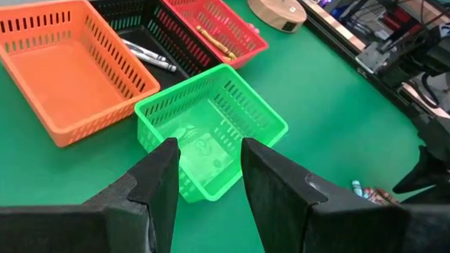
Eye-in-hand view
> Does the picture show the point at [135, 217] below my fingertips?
Yes.
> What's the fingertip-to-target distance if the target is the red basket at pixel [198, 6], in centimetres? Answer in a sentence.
The red basket at pixel [198, 6] is located 40.3 cm from the end effector's fingertips.
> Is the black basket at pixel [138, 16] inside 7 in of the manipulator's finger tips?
No.
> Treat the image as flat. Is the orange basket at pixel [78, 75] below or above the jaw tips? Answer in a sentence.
The orange basket at pixel [78, 75] appears above the jaw tips in the image.
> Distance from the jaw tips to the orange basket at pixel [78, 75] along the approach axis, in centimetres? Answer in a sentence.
Along where the gripper points, the separation between its tips and the orange basket at pixel [78, 75] is 21.0 cm.
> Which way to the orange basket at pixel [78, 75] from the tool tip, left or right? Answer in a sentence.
Relative to the end effector, the orange basket at pixel [78, 75] falls on the left.
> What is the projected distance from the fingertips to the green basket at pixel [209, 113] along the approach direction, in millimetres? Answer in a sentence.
Counting only the direction the gripper points, the green basket at pixel [209, 113] is ahead of the jaw tips by 241 mm.
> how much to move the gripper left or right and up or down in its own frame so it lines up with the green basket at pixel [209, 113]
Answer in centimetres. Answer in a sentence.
Aligning the claw with the green basket at pixel [209, 113] in the tool frame takes 2.2 cm to the right and 8.1 cm down.
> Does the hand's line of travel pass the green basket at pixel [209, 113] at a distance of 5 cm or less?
No.
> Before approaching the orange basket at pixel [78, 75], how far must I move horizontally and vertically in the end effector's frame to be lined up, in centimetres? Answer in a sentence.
Aligning the claw with the orange basket at pixel [78, 75] in the tool frame takes 13.4 cm to the left and 2.1 cm down.
